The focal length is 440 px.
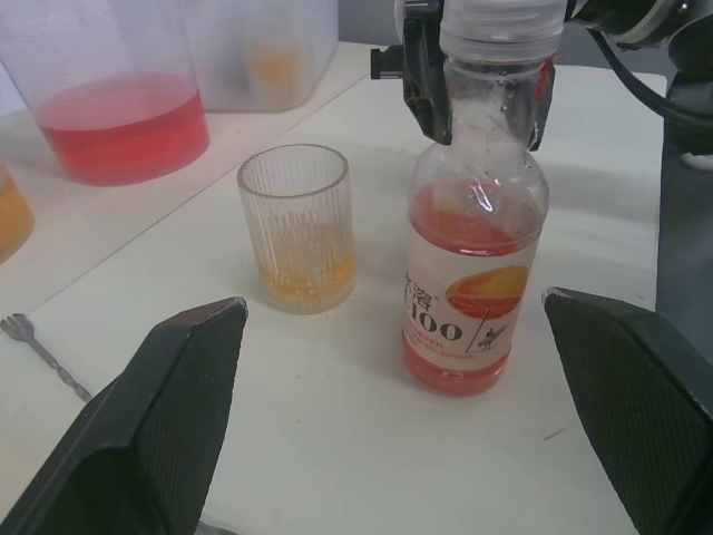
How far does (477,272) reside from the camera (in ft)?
0.619

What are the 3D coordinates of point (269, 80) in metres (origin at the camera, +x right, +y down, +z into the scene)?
(-0.105, -0.227, 0.535)

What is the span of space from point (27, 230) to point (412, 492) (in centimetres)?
39.4

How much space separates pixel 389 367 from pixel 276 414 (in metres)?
0.071

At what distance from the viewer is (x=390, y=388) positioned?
0.253 meters

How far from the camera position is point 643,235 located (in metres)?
0.345

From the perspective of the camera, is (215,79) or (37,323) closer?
(37,323)

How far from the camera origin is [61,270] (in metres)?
0.358

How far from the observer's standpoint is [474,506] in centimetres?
20.2

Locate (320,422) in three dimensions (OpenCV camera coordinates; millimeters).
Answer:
(-19, 85, 240)

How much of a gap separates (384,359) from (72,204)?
0.364m

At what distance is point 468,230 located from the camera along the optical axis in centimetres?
18.1

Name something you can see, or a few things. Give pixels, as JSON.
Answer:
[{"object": "glass", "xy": [295, 227]}]

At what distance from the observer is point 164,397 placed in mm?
62

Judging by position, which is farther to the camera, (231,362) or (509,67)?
(509,67)

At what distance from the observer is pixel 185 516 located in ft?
0.220

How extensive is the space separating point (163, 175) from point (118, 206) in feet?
0.183

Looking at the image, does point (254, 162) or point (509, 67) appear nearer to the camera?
point (509, 67)
